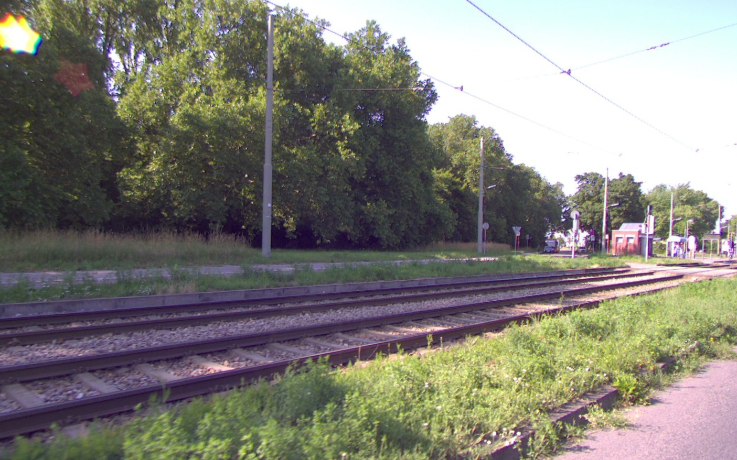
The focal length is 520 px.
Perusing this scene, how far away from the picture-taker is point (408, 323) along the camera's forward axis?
368 inches

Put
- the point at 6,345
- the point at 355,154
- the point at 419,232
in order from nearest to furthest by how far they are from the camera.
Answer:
the point at 6,345
the point at 355,154
the point at 419,232

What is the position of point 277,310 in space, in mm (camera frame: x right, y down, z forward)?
(-1617, 1392, 9130)

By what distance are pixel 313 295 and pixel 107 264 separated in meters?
7.11

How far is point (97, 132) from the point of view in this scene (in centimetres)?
2817

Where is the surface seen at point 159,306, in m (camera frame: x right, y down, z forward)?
(-3.72, 1.30, 8.88)

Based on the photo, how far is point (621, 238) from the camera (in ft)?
238

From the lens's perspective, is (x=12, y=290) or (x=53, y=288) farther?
(x=53, y=288)

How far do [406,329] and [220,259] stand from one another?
11944 mm

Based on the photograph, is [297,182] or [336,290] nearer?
[336,290]

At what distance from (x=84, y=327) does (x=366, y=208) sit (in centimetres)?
4123

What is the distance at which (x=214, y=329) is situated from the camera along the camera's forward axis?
7.48m

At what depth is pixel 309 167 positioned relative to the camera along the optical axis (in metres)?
38.0

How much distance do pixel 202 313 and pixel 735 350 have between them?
8.59m

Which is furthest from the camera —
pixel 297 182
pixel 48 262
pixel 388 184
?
pixel 388 184

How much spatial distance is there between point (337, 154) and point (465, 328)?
34247 millimetres

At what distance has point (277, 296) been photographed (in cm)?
1110

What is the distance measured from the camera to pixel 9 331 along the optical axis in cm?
682

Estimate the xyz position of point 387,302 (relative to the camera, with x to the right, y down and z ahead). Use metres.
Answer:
(0.42, 1.54, 11.67)

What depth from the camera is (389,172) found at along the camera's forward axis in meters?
47.8

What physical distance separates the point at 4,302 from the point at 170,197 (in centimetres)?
3104

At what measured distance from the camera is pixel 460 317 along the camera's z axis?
10315mm

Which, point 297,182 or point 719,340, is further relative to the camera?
point 297,182
